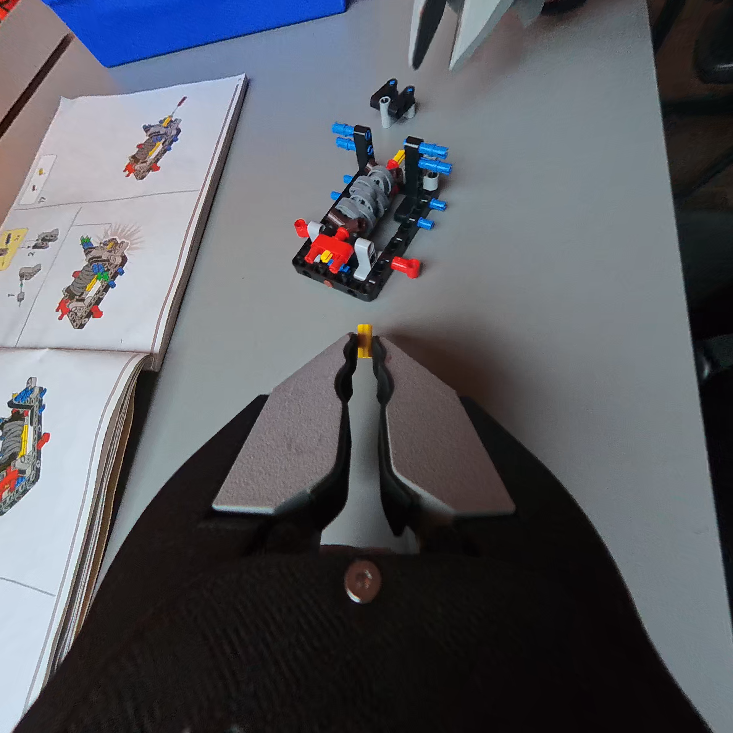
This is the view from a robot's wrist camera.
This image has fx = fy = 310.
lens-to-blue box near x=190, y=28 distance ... 29.3 centimetres
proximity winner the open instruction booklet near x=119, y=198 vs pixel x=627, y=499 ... pixel x=627, y=499
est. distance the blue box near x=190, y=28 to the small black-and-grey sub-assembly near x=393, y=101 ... 24.8 centimetres
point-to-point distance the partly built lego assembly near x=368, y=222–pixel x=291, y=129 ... 14.2 centimetres
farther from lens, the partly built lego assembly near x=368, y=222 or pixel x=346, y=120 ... pixel x=346, y=120
